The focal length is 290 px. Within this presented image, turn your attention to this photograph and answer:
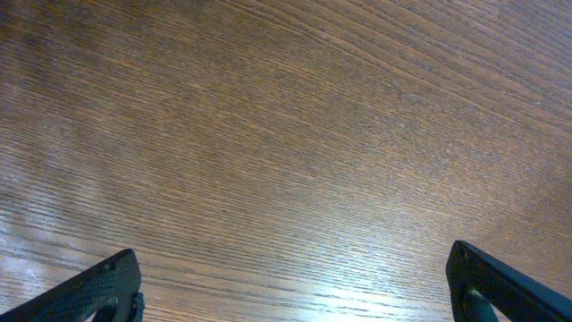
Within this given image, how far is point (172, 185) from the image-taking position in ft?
0.54

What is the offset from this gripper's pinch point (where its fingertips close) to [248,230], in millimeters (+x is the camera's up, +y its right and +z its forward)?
(-7, -22, 80)

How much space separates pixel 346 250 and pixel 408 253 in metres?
0.04

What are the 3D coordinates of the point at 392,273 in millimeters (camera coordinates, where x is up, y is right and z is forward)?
(-75, 71, 195)

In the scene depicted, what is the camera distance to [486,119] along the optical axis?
7.34 inches

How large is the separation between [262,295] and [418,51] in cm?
17.8

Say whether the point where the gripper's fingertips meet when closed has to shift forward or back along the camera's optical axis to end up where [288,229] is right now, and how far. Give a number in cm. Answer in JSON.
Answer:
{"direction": "forward", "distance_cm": 8.3}

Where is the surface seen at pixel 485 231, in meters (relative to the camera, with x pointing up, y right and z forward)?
(-0.048, 0.139, 0.200)

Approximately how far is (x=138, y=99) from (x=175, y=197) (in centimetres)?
5.7

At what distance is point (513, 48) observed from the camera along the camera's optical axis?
7.14 inches

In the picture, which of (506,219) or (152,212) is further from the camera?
(506,219)

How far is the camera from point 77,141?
15.3 centimetres

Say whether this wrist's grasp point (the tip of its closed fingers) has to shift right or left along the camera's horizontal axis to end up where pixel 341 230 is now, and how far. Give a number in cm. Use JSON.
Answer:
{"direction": "right", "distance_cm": 3.6}

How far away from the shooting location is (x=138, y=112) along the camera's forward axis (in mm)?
155

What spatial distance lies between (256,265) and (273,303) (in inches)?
1.17

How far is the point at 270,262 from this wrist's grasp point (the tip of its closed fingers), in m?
0.09

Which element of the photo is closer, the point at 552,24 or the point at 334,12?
the point at 334,12

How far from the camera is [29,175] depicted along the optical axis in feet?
0.50

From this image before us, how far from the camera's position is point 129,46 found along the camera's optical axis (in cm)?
14.9

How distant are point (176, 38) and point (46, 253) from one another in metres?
0.14

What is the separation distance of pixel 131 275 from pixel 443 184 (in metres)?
0.18

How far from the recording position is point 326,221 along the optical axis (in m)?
0.18

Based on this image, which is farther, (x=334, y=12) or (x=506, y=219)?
(x=506, y=219)

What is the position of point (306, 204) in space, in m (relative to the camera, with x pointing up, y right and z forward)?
(-0.026, 0.012, 0.178)

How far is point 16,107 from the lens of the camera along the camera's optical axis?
0.480ft

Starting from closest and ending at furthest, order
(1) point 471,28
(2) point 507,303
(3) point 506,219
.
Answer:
(2) point 507,303
(1) point 471,28
(3) point 506,219

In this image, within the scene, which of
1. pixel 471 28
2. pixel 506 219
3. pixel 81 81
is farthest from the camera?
pixel 506 219
